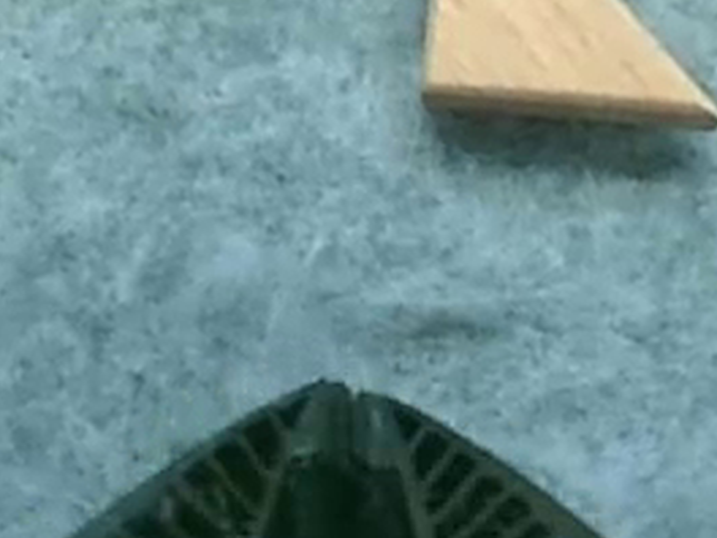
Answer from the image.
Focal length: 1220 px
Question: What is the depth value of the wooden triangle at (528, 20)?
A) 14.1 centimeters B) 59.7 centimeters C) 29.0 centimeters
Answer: A

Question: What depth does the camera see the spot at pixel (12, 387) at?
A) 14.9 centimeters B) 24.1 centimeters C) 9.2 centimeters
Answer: A

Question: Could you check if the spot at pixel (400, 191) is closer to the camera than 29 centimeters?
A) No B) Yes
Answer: B

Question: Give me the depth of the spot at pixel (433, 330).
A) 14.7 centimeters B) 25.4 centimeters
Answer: A

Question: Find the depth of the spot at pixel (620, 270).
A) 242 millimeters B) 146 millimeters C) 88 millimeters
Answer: B

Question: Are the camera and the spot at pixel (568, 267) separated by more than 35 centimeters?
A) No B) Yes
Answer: A

